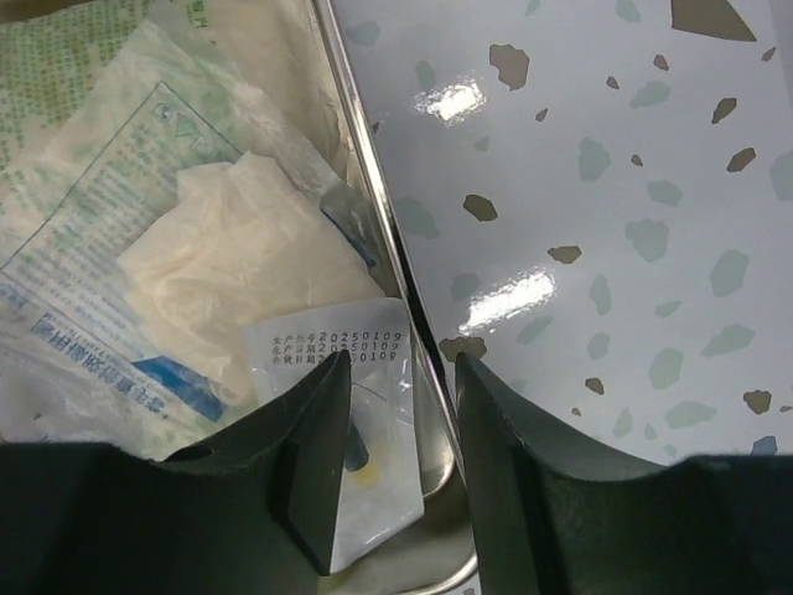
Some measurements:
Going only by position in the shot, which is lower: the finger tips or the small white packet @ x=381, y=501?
The small white packet @ x=381, y=501
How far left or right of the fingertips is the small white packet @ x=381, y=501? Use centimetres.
Left by 0.9cm
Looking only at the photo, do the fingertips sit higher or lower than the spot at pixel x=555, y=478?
Higher
